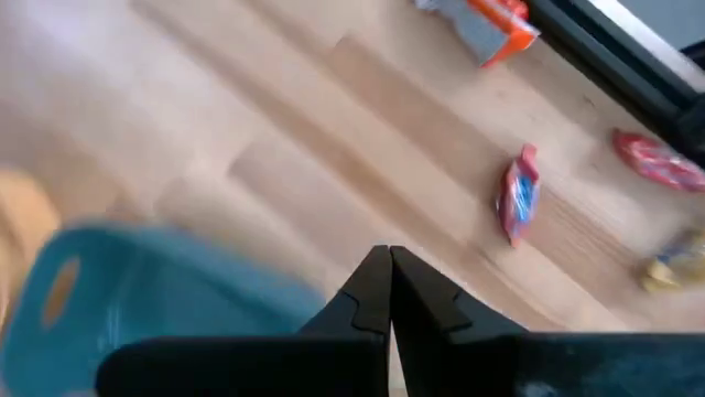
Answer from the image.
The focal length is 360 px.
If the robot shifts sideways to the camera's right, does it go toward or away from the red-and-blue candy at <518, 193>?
Toward
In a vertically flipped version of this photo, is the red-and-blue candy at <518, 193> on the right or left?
Right
